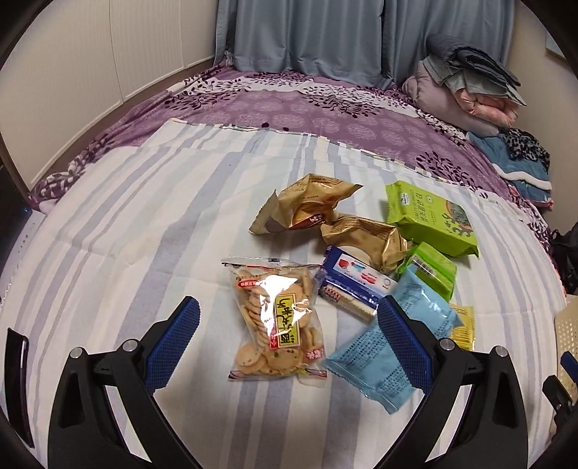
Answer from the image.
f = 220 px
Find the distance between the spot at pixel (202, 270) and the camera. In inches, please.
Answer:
It's 8.1 in away.
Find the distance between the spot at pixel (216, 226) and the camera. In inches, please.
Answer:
It's 9.6 in away.
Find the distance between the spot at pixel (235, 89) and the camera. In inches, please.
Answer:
It's 30.3 in away.
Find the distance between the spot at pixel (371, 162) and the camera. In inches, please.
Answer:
It's 19.2 in away.
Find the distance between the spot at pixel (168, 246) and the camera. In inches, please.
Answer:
It's 8.6 in away.
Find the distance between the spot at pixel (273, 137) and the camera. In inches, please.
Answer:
It's 20.0 in away.
